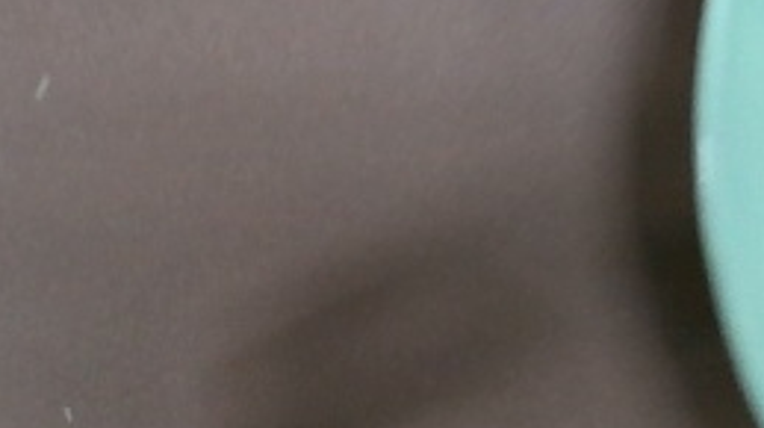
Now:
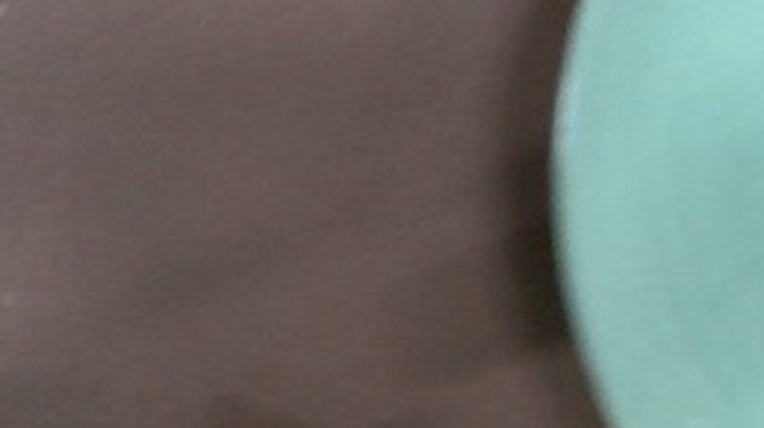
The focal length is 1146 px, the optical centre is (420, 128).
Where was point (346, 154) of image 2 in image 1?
[443, 211]
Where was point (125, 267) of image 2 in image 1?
[200, 364]
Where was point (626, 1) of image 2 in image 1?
out of view
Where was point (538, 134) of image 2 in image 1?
[657, 166]
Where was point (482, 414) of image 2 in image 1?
out of view
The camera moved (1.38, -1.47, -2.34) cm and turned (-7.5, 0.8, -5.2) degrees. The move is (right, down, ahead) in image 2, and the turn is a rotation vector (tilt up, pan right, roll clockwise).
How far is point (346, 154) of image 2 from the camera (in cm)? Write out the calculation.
In image 1: (443, 211)
Lens distortion: small
With the camera's turn undone = (443, 211) rotated by (7.5, -0.8, 5.2) degrees = (426, 62)
Shift in y = 62 − 154 = -92 px
Pixels from centre = 62 − 128 = -66 px
Depth = (focal length × move down − pixels from centre × move ahead) / shift = (1146 × (-1.47) − (-66) × (-2.34)) / (-92) = (-1684.62 − 154.44) / (-92) = -1839.06 / (-92) = 20.0 cm
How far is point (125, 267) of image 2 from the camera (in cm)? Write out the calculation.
In image 1: (200, 364)
Lens distortion: small
With the camera's turn undone = (200, 364) rotated by (7.5, -0.8, 5.2) degrees = (174, 190)
Shift in y = 190 − 267 = -77 px
Pixels from centre = 190 − 128 = 62 px
Depth = (focal length × move down − pixels from centre × move ahead) / shift = (1146 × (-1.47) − 62 × (-2.34)) / (-77) = (-1684.62 − (-145.08)) / (-77) = -1539.54 / (-77) = 20.0 cm
